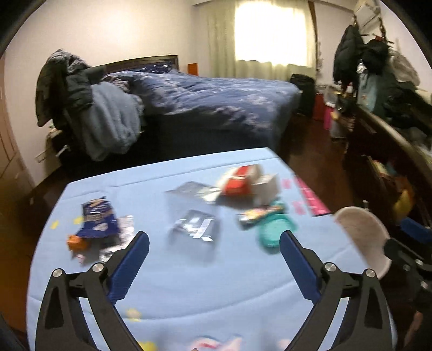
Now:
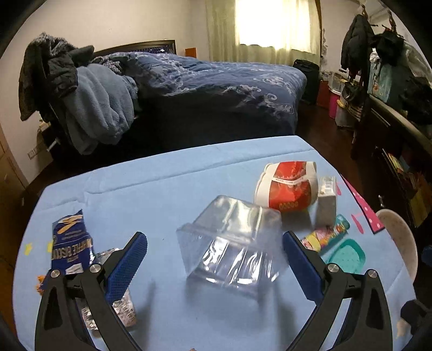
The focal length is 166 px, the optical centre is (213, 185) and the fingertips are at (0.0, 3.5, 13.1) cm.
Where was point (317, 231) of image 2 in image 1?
[257, 208]
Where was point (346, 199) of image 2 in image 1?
[293, 191]
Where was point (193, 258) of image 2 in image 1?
[175, 218]
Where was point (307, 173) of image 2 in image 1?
[248, 171]
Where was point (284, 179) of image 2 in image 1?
[237, 176]
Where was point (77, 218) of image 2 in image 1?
[102, 200]
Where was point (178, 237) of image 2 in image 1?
[167, 210]
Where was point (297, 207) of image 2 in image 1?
[241, 192]
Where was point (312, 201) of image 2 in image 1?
[252, 188]
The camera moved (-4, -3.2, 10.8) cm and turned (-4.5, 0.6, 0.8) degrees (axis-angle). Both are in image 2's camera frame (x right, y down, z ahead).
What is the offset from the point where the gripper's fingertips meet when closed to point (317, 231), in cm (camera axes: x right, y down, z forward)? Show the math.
Match in image 1: (257, 208)
Lens distortion: too large to triangulate
Depth by eye ≈ 13.8 cm
Right of the camera ≈ 10.5 cm
Down from the camera ≈ 4.6 cm
Offset = (right, down, depth) − fingertips = (10.5, 4.6, 13.8) − (0.0, 3.5, 13.1) = (10.5, 1.1, 0.7) cm
If I closed now, would that point be between the fingertips? no
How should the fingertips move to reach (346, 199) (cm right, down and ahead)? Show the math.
Match in image 1: (293, 191)
Lens distortion: too large to triangulate
Depth by eye ≈ 17.6 cm
Right of the camera ≈ 18.6 cm
Down from the camera ≈ 1.9 cm
Offset = (right, down, depth) − fingertips = (18.6, 1.9, 17.6) − (0.0, 3.5, 13.1) = (18.6, -1.6, 4.5) cm
If I closed now, would that point be between the fingertips? no
